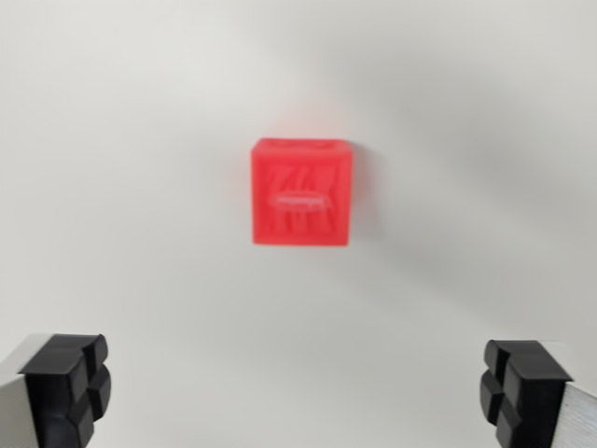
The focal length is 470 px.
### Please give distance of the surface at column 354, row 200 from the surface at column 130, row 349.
That's roughly 19.4 centimetres.

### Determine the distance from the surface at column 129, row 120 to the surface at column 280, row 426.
Somewhere around 24.6 centimetres.

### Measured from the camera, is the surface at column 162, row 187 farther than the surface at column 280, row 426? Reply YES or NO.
NO

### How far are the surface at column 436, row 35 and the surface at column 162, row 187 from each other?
I get 19.5 centimetres.

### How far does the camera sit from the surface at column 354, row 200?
That's 31.3 centimetres.

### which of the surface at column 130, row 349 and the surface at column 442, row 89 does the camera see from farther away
The surface at column 130, row 349, I'd say.

